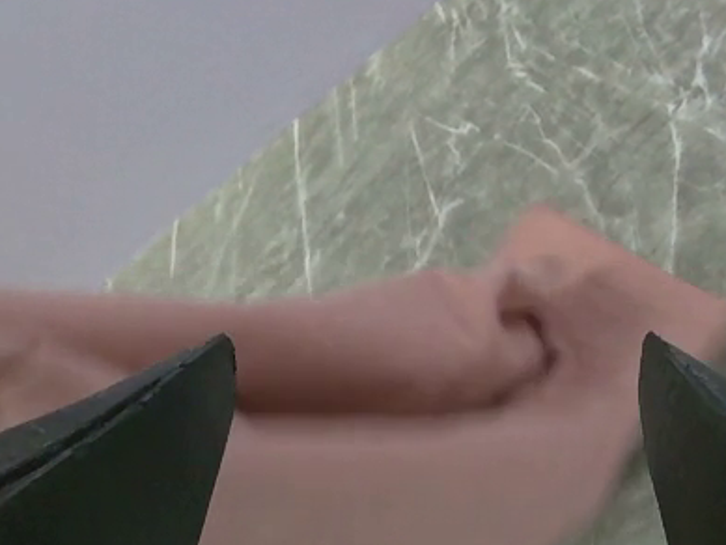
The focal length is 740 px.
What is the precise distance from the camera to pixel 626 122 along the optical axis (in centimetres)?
47.0

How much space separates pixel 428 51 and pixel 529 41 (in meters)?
0.094

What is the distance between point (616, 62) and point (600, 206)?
0.113 meters

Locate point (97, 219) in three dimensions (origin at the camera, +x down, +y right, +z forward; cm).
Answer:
(-4.8, -23.7, 69.6)

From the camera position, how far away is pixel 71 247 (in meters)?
0.710

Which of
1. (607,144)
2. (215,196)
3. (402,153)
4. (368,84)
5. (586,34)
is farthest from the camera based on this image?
(215,196)

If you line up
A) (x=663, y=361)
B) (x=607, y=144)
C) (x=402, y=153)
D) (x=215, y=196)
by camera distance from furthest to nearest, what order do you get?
(x=215, y=196), (x=402, y=153), (x=607, y=144), (x=663, y=361)

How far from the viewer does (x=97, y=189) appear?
672 millimetres

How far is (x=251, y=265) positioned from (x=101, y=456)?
1.742 feet

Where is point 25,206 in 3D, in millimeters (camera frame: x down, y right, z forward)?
(-57, -285, 664)

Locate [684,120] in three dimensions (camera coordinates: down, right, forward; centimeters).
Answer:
(-9.8, 20.5, 44.6)

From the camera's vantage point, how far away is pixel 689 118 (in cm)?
44.4

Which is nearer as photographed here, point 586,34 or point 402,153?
point 586,34

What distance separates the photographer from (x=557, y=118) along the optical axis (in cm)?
50.5

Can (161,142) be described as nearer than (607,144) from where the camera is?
No

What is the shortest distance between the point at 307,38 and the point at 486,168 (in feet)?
0.683

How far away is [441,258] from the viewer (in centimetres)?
51.4

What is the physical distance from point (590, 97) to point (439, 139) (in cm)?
12.1

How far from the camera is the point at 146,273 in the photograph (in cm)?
70.6

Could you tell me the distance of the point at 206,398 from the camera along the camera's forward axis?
138 mm

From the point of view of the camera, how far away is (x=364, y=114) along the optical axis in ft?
2.040

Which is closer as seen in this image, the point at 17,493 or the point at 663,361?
the point at 17,493

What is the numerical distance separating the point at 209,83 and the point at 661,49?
1.187ft
